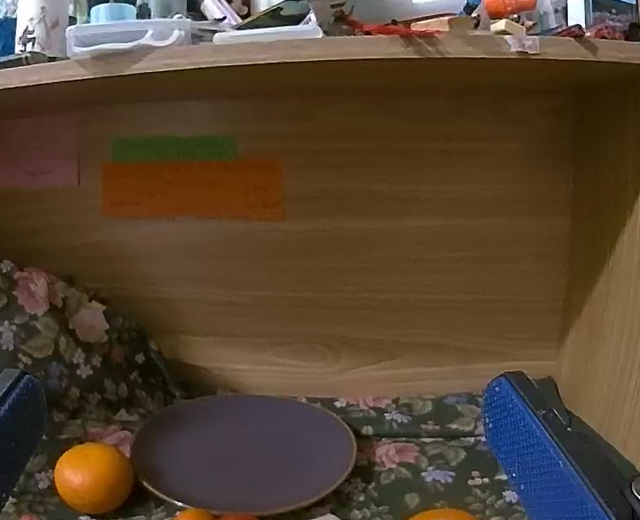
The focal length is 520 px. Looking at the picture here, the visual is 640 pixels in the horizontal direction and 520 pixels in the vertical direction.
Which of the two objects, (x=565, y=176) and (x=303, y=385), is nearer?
(x=565, y=176)

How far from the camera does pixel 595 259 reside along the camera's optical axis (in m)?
0.460

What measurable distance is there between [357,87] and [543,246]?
0.262 m

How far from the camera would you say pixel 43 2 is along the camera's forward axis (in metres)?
0.333

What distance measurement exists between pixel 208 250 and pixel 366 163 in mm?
191

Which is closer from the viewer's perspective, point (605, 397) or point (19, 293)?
point (605, 397)

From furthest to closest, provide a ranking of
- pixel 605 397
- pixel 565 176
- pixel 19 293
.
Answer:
pixel 565 176
pixel 19 293
pixel 605 397

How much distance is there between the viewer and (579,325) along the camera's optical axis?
494mm

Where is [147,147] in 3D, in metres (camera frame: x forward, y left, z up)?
(0.535, 0.184, 0.120)

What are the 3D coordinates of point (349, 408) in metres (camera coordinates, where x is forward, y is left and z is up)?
(0.540, -0.033, -0.156)

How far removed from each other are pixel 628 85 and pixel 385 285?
315 millimetres

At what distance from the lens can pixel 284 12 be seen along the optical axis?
321mm

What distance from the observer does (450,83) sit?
1.429 ft

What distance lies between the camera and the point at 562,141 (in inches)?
19.85

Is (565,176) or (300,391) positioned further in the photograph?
(300,391)

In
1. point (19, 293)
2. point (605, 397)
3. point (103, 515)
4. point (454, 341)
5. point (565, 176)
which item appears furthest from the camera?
point (454, 341)

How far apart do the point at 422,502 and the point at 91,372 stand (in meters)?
0.336

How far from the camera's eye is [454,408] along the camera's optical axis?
0.525 m

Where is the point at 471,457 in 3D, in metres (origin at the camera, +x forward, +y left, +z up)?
(0.439, -0.140, -0.178)

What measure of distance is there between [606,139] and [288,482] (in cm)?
40.7

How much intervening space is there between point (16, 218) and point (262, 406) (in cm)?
37.1

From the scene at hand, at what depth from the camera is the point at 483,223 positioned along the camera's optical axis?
0.531 meters

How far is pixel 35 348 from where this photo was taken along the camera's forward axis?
0.458 metres
